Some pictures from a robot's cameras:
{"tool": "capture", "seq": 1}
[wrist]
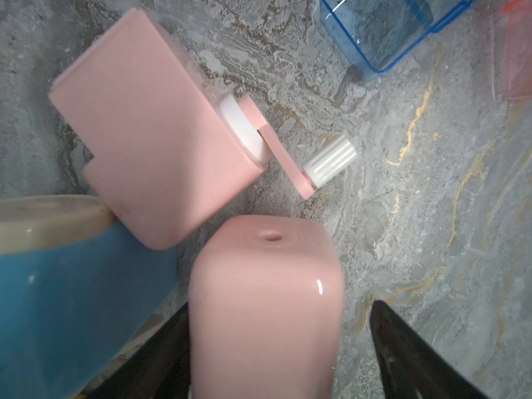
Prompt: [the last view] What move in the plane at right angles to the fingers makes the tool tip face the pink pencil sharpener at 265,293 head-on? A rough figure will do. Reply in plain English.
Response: 1 cm to the left and 3 cm up should do it.

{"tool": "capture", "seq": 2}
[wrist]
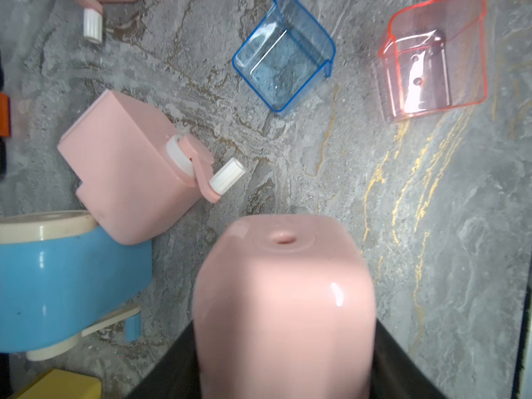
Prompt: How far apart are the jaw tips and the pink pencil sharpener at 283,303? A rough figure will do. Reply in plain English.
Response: About 4 cm.

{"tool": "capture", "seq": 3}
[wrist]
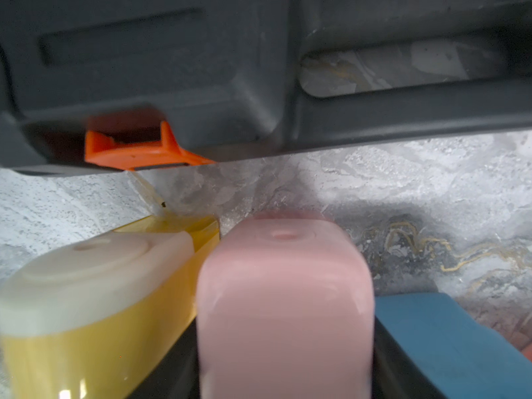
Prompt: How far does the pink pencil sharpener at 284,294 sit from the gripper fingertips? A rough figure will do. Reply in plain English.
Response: Distance is 4 cm.

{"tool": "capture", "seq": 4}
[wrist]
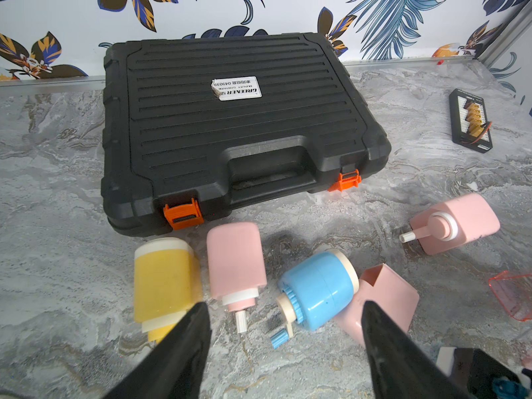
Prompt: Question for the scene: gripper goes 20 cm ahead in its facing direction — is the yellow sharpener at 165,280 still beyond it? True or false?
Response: false

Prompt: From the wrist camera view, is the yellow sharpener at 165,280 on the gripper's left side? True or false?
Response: true

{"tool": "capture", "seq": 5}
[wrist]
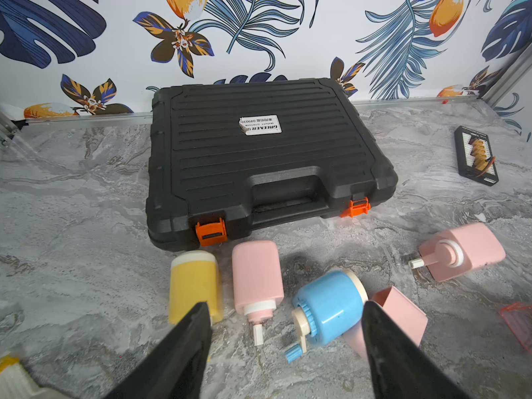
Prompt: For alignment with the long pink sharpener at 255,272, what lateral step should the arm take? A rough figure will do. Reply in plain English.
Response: About 3 cm to the left.

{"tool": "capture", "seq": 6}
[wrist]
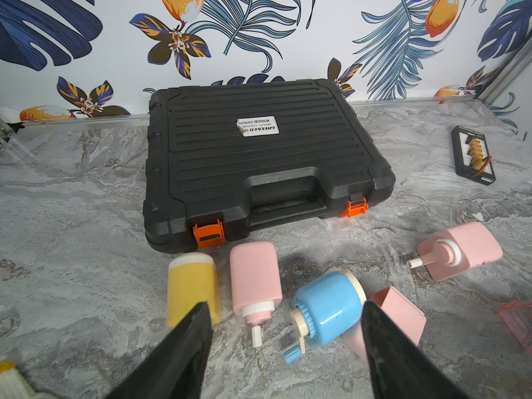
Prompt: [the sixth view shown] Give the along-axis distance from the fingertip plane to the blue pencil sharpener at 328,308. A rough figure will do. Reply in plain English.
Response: I'd say 9 cm.

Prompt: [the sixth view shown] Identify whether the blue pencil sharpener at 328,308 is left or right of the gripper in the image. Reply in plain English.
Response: Confirmed: right.

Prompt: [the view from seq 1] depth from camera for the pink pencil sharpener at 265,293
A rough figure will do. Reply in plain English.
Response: It's about 7 cm away.

